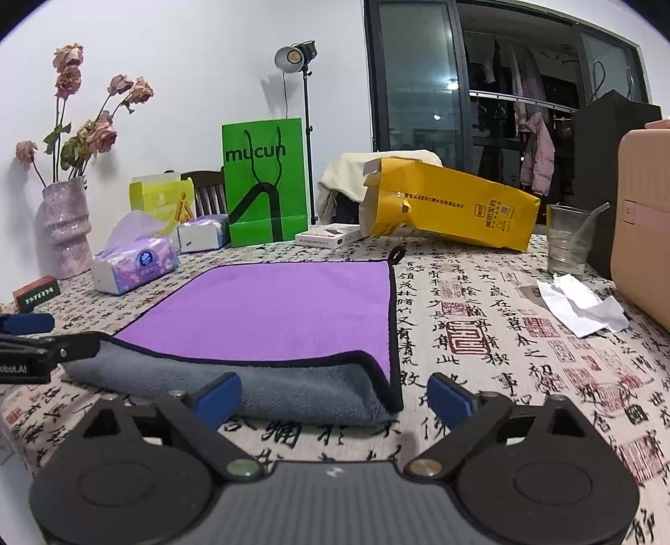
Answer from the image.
- calligraphy-print tablecloth (x, y): 482,336
